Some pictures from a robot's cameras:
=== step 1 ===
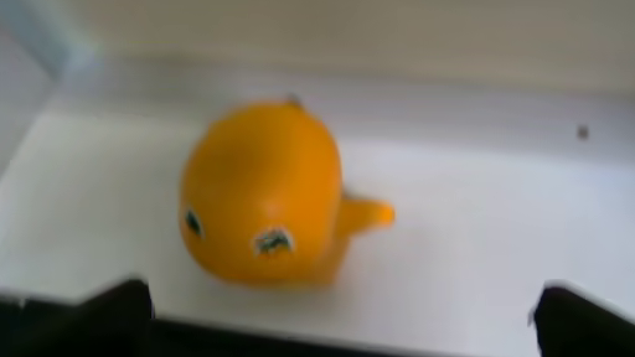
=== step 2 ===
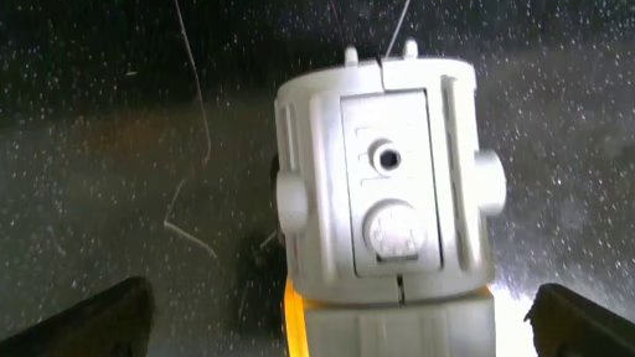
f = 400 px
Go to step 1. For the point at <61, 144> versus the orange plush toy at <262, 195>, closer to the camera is the orange plush toy at <262, 195>.
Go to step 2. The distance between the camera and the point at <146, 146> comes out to 151 mm.
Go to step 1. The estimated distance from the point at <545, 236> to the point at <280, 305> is 165 mm.
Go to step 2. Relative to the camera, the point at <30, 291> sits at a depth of 151 mm.
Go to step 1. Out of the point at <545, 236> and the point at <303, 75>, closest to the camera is the point at <545, 236>.
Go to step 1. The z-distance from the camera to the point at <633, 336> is 64 mm.
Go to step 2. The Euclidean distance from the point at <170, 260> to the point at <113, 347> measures 62 mm.
